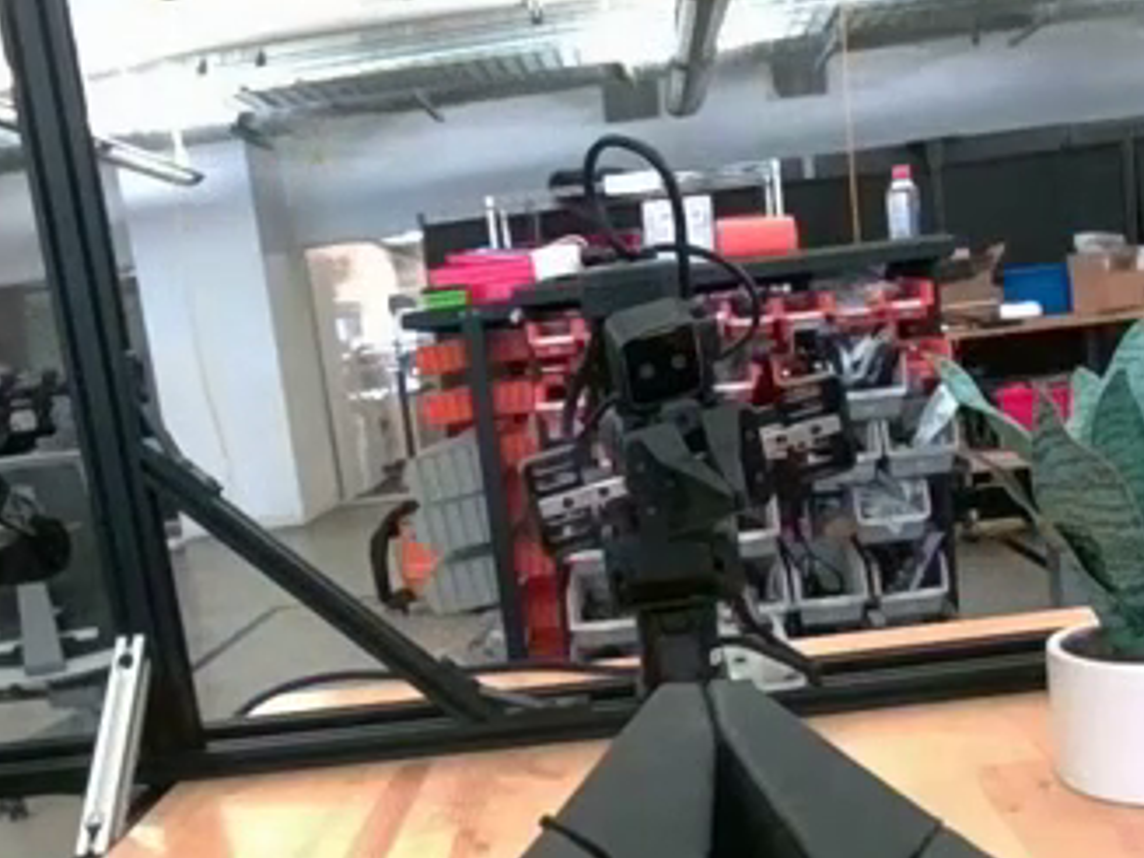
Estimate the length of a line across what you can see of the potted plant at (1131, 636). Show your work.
Actual span ≈ 23.4 cm
Endpoints: (1126, 338), (1135, 803)
Span in pixels = √((1135 - 1126)² + (803 - 338)²) = 465 px
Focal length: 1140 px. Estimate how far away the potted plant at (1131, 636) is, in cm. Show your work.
Distance from the camera = focal length · actual span / span in pixels = 1140 · 23.4 / 465 = 57.4 cm
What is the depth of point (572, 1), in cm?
464.7
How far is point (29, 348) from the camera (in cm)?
476.5
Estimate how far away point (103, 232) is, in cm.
73.6
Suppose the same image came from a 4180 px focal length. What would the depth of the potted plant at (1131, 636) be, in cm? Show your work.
Distance from the camera = focal length · actual span / span in pixels = 4180 · 23.4 / 465 = 210.3 cm
